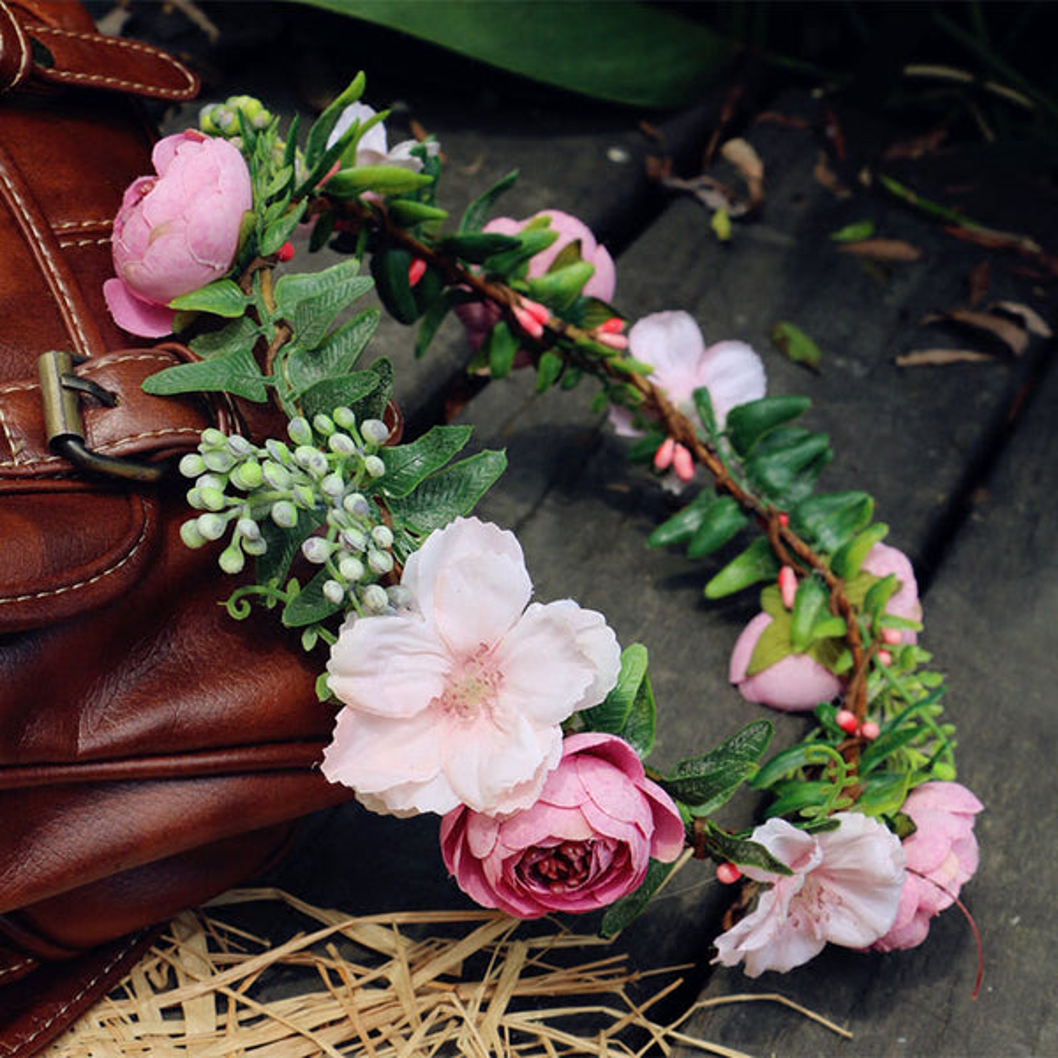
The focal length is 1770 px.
Distance of the green berry cluster seen at (300, 503) from the lens? No need to be exact. Use a full sentence.
Along the camera's viewing axis, the green berry cluster seen at (300, 503) is 33 cm out.
Confirm or deny: the pink peony flower seen at (464, 681) is wider than 2 cm.
yes
Looking at the picture, what's the actual width of the green berry cluster seen at (300, 503)? No need to be exact. Use a full sentence.
The span of the green berry cluster seen at (300, 503) from edge to edge is 4 cm.
